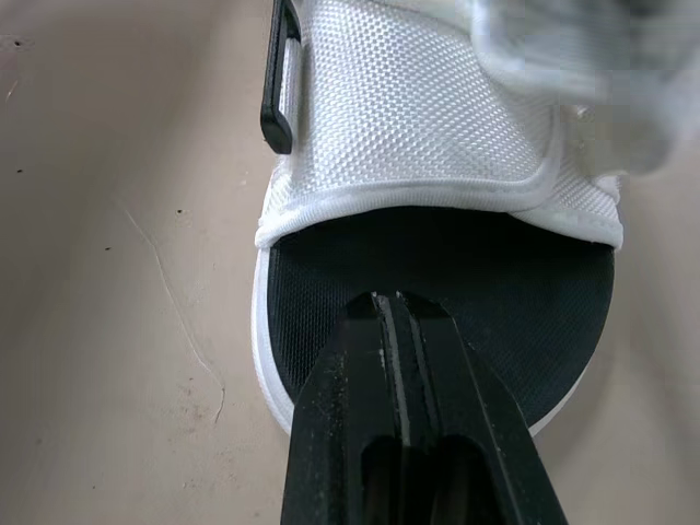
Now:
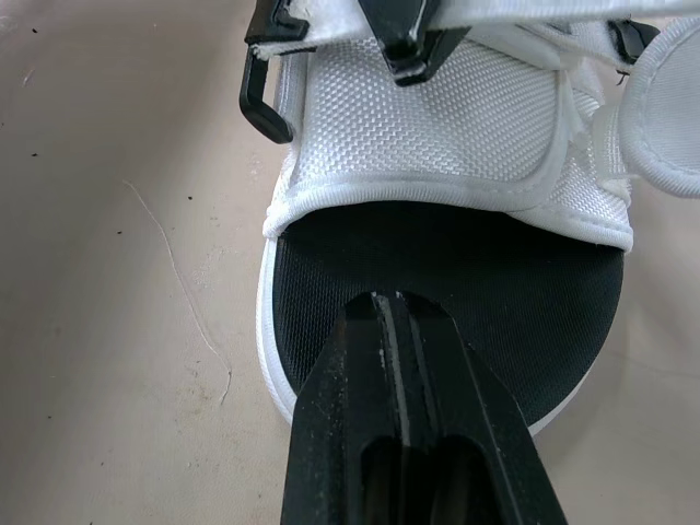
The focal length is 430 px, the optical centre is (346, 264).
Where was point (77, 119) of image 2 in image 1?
[63, 134]
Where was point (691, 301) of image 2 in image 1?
[685, 302]
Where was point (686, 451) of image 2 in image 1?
[683, 454]
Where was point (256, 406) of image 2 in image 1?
[251, 423]
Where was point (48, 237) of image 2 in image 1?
[36, 256]
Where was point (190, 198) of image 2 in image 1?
[180, 211]
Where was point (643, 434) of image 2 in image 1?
[640, 439]
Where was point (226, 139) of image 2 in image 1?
[216, 150]
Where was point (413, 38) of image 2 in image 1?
moved
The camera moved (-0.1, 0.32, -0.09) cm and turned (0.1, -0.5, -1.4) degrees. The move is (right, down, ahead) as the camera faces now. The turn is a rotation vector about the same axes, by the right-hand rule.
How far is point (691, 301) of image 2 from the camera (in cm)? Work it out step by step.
Same point in image 1: (685, 302)
Lens distortion: too large to triangulate
Depth ≈ 13.5 cm
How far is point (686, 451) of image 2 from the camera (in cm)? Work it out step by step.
Same point in image 1: (683, 454)
Lens distortion: too large to triangulate
Depth ≈ 11.1 cm
